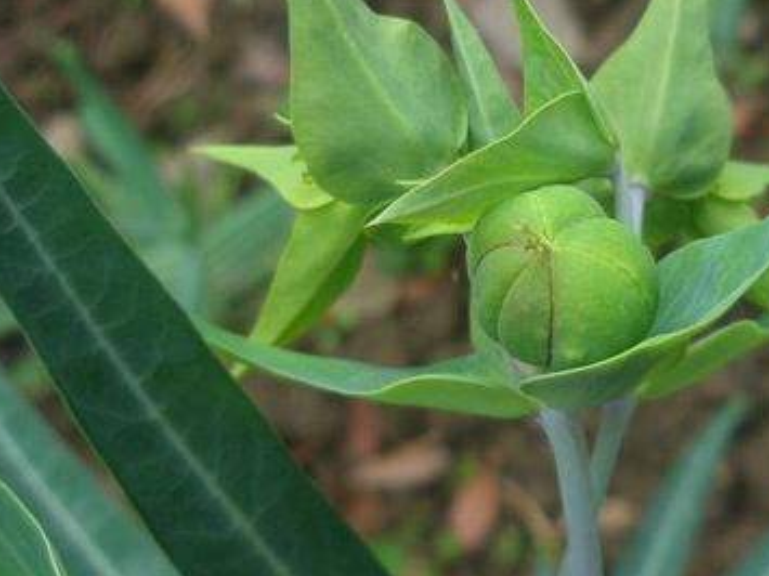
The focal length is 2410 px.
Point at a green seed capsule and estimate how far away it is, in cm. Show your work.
Location: (559, 280)
Endpoints: (477, 226), (644, 334)
Apparent size = sqrt((644 - 477)**2 + (334 - 226)**2) = 199 px
Actual size ~ 1.3 cm
Depth = focal length * actual size / apparent size = 2410 * 1.3 / 199 = 15.7 cm
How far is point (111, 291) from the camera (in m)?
0.16
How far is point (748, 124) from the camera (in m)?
0.49
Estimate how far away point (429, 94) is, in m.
0.17
